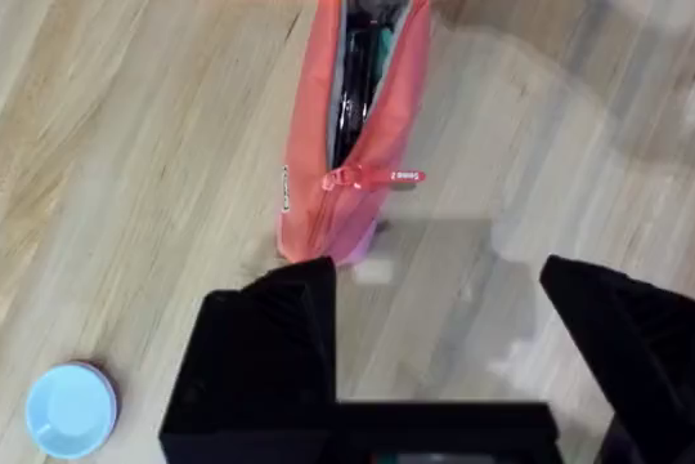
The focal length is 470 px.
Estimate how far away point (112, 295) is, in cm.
42.5
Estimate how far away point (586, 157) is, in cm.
39.4
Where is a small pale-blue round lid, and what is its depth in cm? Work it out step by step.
Position in the image: (70, 411)
Edges: (25, 409), (119, 409)
Size in the image = 119 - 25 = 94 px
Physical size: about 8.5 cm
Depth = focal length * physical size / size in the image = 470 * 8.5 / 94 = 42.5 cm
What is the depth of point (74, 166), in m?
0.437
